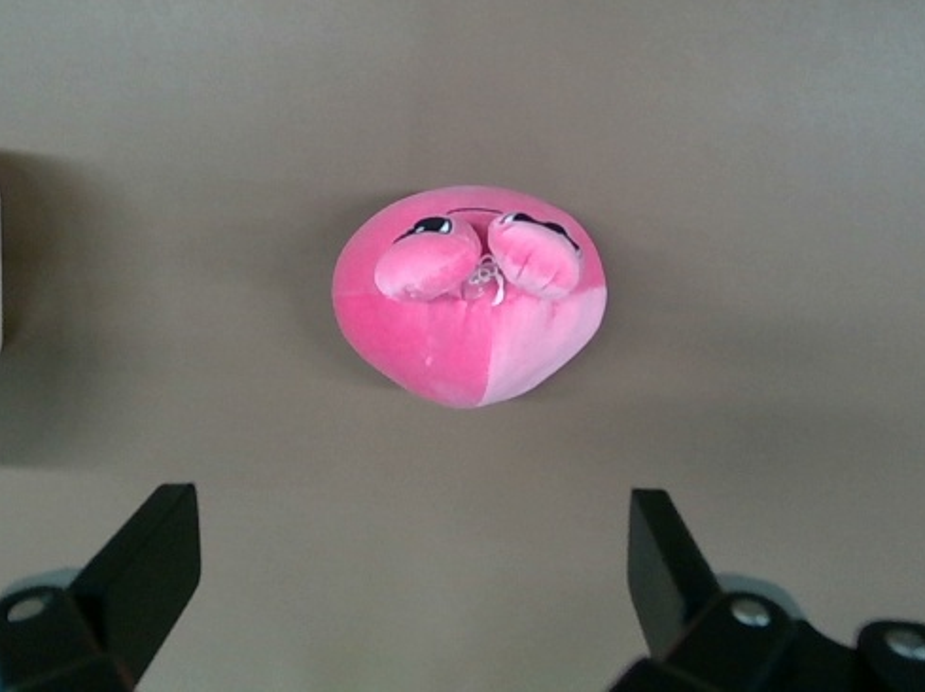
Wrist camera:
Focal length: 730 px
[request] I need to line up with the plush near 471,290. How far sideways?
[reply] 1.4 centimeters to the right
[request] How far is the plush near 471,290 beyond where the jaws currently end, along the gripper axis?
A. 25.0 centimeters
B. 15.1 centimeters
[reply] A.
